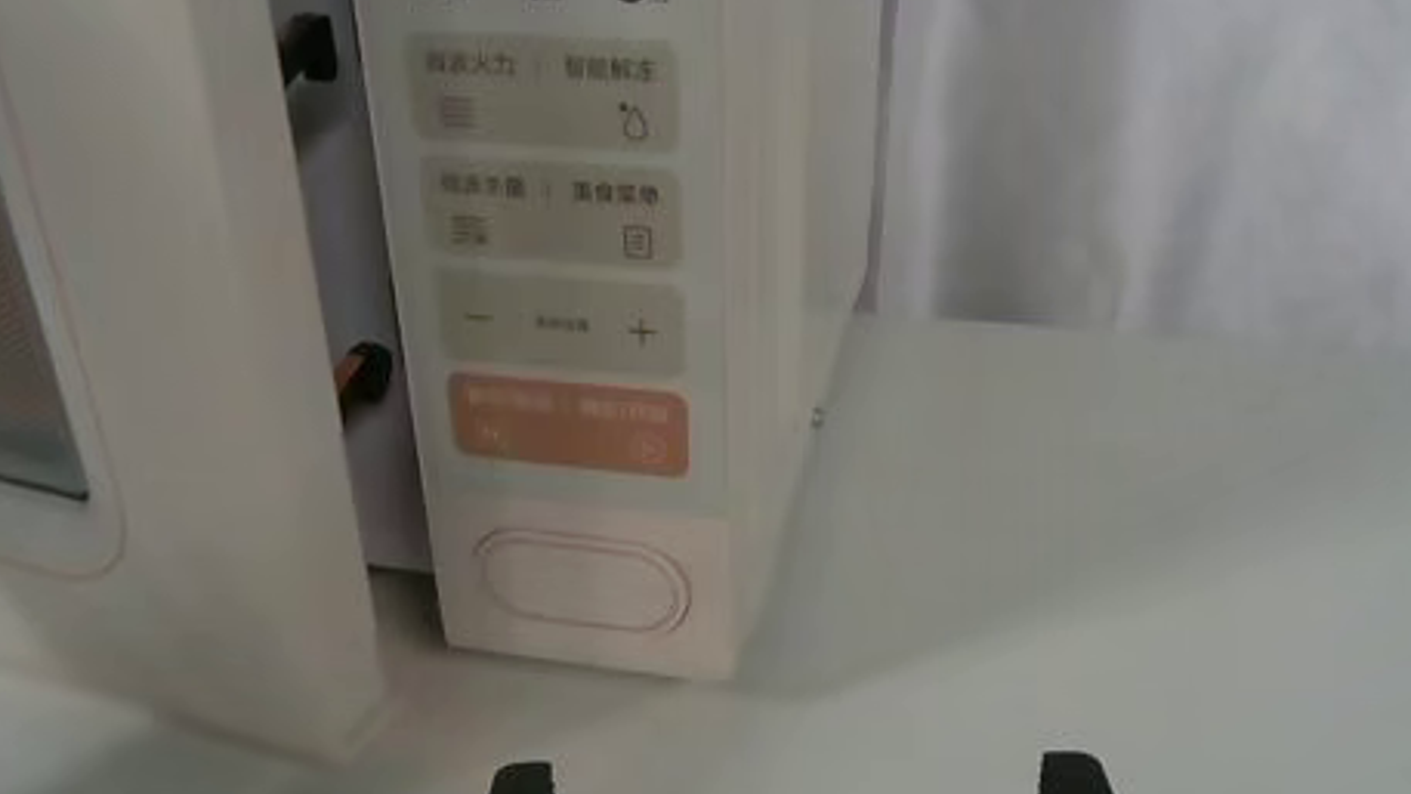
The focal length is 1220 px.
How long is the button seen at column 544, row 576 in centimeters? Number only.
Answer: 5.5
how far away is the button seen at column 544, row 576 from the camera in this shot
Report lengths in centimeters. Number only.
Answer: 31.6
